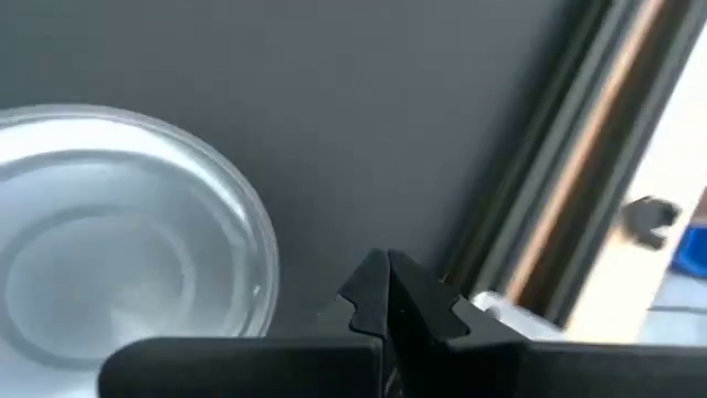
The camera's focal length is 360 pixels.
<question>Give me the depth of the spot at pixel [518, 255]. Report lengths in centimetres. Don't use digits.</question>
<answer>Eighteen centimetres.</answer>
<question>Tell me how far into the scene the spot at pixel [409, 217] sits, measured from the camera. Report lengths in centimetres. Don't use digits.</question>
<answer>Seventeen centimetres.</answer>
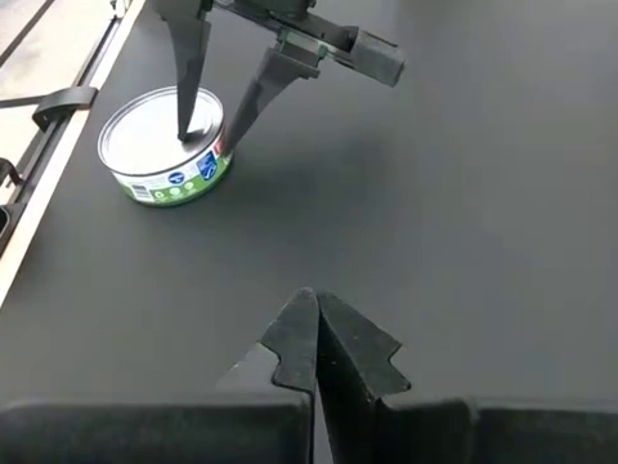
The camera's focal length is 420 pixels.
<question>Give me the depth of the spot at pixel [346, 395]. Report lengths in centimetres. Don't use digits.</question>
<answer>Seven centimetres.</answer>
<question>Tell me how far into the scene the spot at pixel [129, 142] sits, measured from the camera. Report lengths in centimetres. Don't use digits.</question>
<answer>Twenty-six centimetres.</answer>
